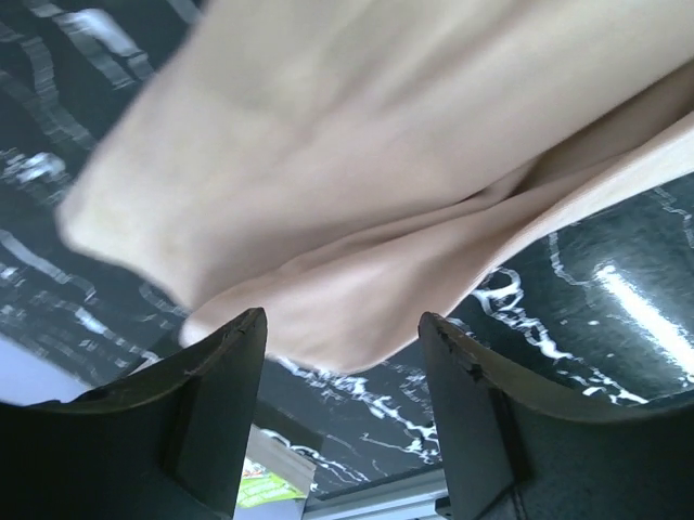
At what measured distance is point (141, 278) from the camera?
0.29 meters

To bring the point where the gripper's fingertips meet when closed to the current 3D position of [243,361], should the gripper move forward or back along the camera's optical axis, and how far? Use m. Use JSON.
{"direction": "back", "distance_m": 0.035}

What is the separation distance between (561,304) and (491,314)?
1.47 inches

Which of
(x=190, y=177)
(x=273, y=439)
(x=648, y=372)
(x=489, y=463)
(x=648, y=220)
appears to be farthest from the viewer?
(x=273, y=439)

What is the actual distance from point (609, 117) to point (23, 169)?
312 mm

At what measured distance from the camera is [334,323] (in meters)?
0.25

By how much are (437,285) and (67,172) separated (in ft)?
0.73

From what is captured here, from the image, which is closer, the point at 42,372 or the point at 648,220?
the point at 648,220

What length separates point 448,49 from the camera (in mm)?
157

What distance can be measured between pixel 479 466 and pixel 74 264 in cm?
31.2

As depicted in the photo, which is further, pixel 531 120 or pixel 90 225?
pixel 90 225

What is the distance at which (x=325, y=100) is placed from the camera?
18.4 centimetres

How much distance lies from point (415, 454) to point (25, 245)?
1.147 feet

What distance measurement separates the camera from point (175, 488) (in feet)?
0.23

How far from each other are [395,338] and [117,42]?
0.20m

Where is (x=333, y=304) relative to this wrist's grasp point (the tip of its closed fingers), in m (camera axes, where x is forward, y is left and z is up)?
(0.094, 0.007, -0.004)

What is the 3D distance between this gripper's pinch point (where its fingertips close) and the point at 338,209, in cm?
7.8

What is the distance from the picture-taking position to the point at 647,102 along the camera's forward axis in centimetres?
15.5

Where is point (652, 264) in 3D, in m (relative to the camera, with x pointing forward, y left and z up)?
(0.204, -0.148, 0.000)

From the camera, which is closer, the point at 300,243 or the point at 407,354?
the point at 300,243

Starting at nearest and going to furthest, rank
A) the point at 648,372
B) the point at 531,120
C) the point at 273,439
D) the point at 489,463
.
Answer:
the point at 489,463, the point at 531,120, the point at 648,372, the point at 273,439

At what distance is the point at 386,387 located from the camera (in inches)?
12.39

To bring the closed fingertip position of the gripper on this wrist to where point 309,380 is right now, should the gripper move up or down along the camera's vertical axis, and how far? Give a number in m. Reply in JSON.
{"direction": "down", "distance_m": 0.072}

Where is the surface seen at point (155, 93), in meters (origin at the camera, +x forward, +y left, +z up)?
(0.202, 0.093, 0.082)

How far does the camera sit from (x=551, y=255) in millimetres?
212

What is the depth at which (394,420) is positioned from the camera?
1.123ft

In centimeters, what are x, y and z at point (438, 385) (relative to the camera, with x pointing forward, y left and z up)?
(12.7, -2.7, -3.6)
